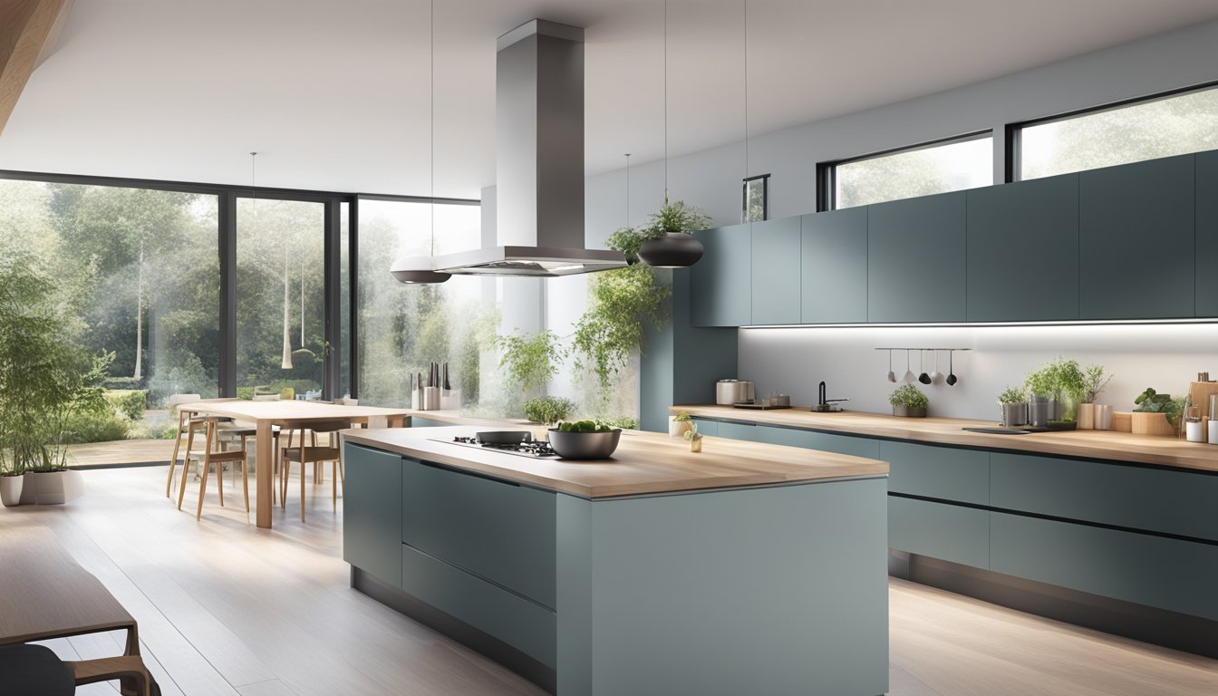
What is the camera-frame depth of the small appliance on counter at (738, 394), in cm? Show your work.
Edges: (715, 392), (755, 392)
Physical size parallel to the image plane: about 29.5 cm
Size in the image = 755 - 715 = 40 px
Focal length: about 1010 px
Depth = focal length * physical size / size in the image = 1010 * 29.5 / 40 = 744.9 cm
